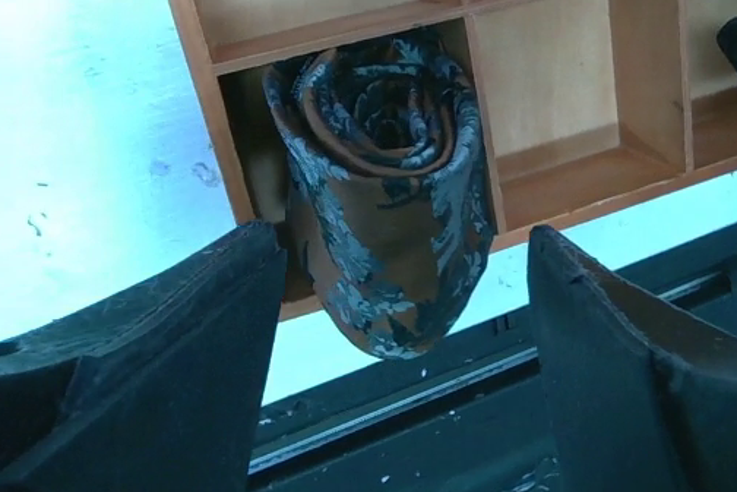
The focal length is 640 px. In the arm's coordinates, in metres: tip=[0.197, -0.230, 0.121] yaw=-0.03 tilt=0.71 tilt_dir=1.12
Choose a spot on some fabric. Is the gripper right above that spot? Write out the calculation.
Fabric: pixel (372, 103)
Going straight down, the gripper lands at: (382, 214)
Error right in the picture ≈ 0.005 m
Error up in the picture ≈ 0.024 m
Picture right, in the arm's axes = (cos(yaw), sin(yaw)) = (cos(-0.03), sin(-0.03)) = (1.000, -0.030)
Picture up, in the arm's axes = (-sin(yaw), cos(yaw)) = (0.030, 1.000)
Move = error right × picture right + error up × picture up = 0.005 × (1.000, -0.030) + 0.024 × (0.030, 1.000) = (0.006, 0.024) m
Target = tip + move = (0.197, -0.230) + (0.006, 0.024) = (0.203, -0.206) m
Distance to move = √(0.006² + 0.024²) = 0.025 m
Lined up (within 0.02 m)? 0.025 ≥ 0.02, so no
